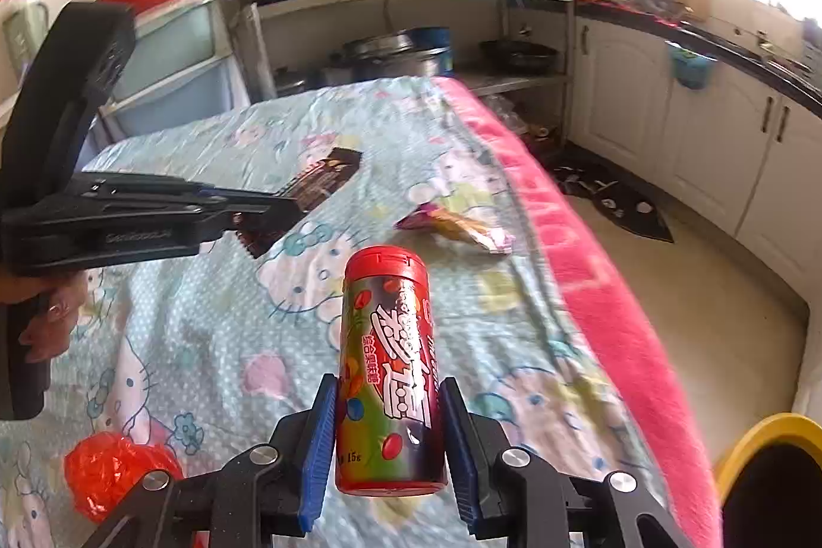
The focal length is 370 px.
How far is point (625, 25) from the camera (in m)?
0.814
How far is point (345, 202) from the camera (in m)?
0.327
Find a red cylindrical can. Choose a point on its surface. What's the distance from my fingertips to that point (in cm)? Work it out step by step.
Where the fingertips would meet: pixel (391, 397), depth ≈ 12.9 cm
Red cylindrical can: pixel (390, 450), depth ≈ 9.5 cm
Ahead = object depth - fingertip depth = 9.5 - 12.9 = -3.4 cm
Right of the fingertips ≈ 0.0 cm
Down from the fingertips ≈ 0.6 cm
Straight-line distance = √(ahead² + right² + down²) = √((-3.4)² + 0.0² + 0.6²) = 3.5 cm
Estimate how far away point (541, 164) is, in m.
1.365
